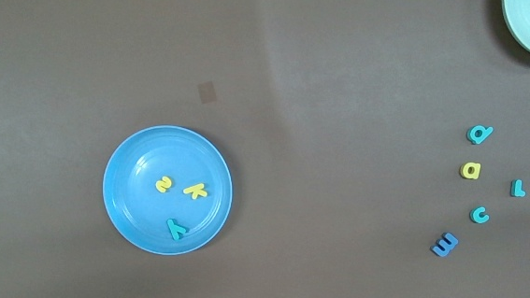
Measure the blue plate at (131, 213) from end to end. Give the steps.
True size: about 19.9 cm
Opposite edges: (103, 190), (233, 190)
Size in the image = 233 - 103 = 130 px
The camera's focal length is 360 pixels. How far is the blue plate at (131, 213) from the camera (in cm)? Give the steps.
Depth = focal length * true size / size in the image = 360 * 19.9 / 130 = 55.1 cm
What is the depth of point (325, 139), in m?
0.554
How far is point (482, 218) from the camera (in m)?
0.554
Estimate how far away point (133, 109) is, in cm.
55.9
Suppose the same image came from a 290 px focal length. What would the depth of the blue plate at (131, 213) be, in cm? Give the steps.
Depth = focal length * true size / size in the image = 290 * 19.9 / 130 = 44.4 cm
